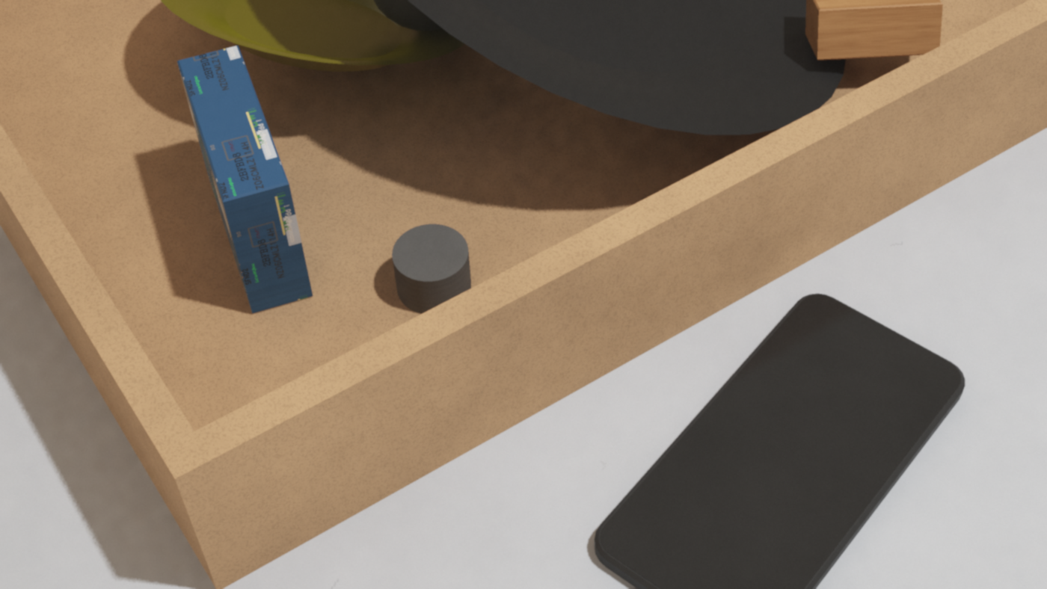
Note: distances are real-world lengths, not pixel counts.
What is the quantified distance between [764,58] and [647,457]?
21.5 centimetres

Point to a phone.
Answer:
(784, 457)

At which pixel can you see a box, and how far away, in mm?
[246,179], 571 mm

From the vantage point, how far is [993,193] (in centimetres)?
65.4

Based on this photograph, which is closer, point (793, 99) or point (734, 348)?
point (734, 348)

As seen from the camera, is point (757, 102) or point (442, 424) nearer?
point (442, 424)

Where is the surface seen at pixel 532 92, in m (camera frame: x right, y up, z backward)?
(0.004, 0.095, -0.698)

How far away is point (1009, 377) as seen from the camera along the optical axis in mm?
590

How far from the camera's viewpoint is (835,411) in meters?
0.572

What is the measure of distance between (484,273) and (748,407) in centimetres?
12.7

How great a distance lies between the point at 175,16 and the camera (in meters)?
0.741

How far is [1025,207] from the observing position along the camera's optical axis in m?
0.648

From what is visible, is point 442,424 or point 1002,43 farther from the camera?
point 1002,43

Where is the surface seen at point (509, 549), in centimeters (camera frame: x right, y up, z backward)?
(-0.5, -9.3, -54.7)

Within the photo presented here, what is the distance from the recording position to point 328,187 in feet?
2.173

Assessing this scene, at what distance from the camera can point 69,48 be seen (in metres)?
0.727

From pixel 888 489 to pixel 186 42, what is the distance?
0.397 meters

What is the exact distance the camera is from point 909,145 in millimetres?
616

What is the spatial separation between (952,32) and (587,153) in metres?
0.193
